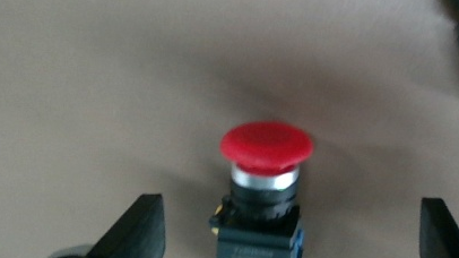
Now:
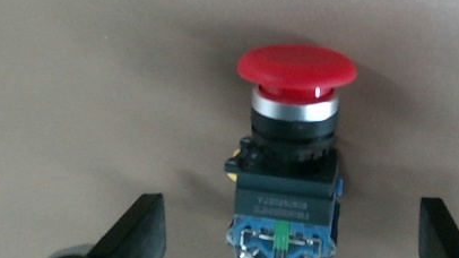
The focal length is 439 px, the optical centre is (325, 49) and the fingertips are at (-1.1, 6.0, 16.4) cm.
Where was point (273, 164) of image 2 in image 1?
[246, 221]
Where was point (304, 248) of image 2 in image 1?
out of view
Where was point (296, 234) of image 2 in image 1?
out of view
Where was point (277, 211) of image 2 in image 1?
out of view
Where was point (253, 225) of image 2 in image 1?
out of view
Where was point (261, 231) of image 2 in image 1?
out of view
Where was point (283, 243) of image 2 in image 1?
out of view
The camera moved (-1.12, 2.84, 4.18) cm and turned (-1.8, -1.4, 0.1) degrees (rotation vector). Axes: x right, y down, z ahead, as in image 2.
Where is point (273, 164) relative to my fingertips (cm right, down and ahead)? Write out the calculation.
Match in image 1: (246, 221)
Lens distortion: small
With the camera's turn undone = (246, 221) rotated by (1.8, 1.4, -0.1) degrees = (258, 205)
Shift in y = 205 - 164 = 41 px
Pixels from centre = 205 - 49 = 156 px
Depth = (focal length × move down - pixels from centre × move ahead) / shift = (439 × 2.84 - 156 × 4.18) / 41 = (1246.76 - 652.08) / 41 = 594.68 / 41 = 14.5 cm
Right of the camera = (x - centre x) × depth / focal length = (273 - 325) × 14.5 / 439 = -1.7 cm
Down from the camera = (y - centre y) × depth / focal length = (164 - 49) × 14.5 / 439 = 3.8 cm
Offset = (right, down, depth) - fingertips = (-1.7, 3.8, 14.5) - (-1.1, 6.0, 16.4) = (-0.6, -2.2, -1.9) cm
Would the fingertips close on that exact spot? no
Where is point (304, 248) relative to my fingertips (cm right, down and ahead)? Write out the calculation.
Match in image 1: out of view, so can't triangulate
Estimated depth ≈ 14.6 cm
Right of the camera = (x - centre x) × depth / focal length = (304 - 325) × 14.6 / 439 = -0.7 cm
Down from the camera = (y - centre y) × depth / focal length = (248 - 49) × 14.6 / 439 = 6.6 cm
Offset = (right, down, depth) - fingertips = (-0.7, 6.6, 14.6) - (-1.1, 6.0, 16.4) = (0.4, 0.6, -1.8) cm
Would the fingertips close on that exact spot? yes
